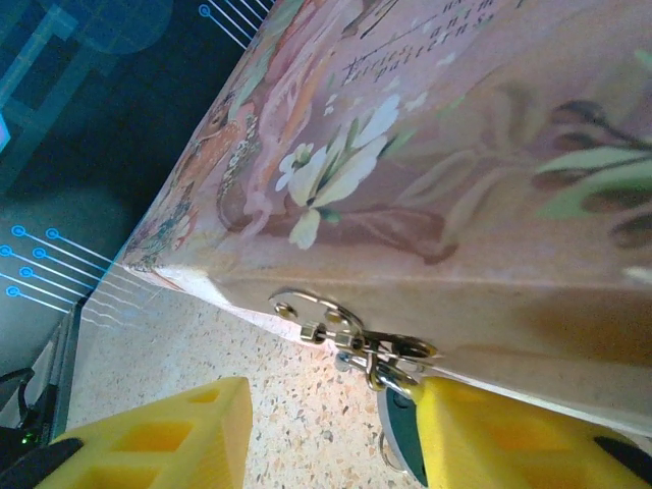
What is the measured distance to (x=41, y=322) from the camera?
65.3 cm

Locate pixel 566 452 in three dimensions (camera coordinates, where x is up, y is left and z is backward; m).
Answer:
(-0.031, -0.036, -0.060)

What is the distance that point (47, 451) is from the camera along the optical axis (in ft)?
0.204

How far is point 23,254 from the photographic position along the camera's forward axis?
616mm

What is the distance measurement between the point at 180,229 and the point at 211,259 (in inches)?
1.31

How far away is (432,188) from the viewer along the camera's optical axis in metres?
0.058

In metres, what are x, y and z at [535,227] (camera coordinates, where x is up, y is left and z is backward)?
(0.002, -0.023, -0.044)

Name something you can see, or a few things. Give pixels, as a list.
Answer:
- tiny dark bluish padlock [399,428]

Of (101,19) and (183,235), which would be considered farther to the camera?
(101,19)

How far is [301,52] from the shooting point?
127 millimetres

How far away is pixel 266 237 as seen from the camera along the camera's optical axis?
8.5 cm

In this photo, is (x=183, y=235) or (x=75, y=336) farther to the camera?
(x=75, y=336)

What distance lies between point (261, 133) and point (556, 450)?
0.099m

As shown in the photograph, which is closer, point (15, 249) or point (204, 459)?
point (204, 459)

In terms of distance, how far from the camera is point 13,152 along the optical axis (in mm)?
576

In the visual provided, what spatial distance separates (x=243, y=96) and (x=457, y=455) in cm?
13.2

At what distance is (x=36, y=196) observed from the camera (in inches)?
23.74

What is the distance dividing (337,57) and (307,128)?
0.025m
